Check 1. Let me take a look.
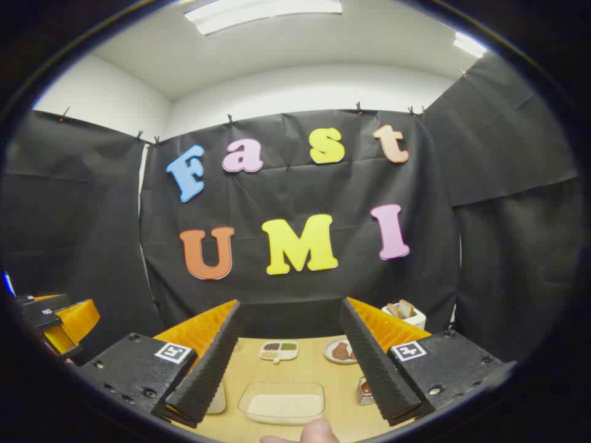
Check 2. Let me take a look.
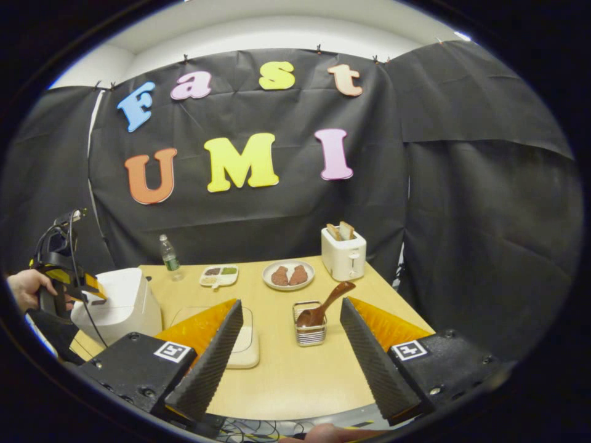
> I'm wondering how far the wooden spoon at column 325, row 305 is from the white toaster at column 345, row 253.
Best guess: 25.8 cm.
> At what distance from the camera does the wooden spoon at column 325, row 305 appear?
Its depth is about 40.3 cm.
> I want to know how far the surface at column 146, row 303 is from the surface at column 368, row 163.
Roughly 111.6 cm.
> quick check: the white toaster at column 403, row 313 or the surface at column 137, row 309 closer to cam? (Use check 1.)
The white toaster at column 403, row 313, by the look of it.
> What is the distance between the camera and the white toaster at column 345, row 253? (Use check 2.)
It's 62.4 cm away.
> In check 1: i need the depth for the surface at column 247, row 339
Approximately 76.4 cm.
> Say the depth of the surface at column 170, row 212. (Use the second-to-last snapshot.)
Maybe 89.5 cm.
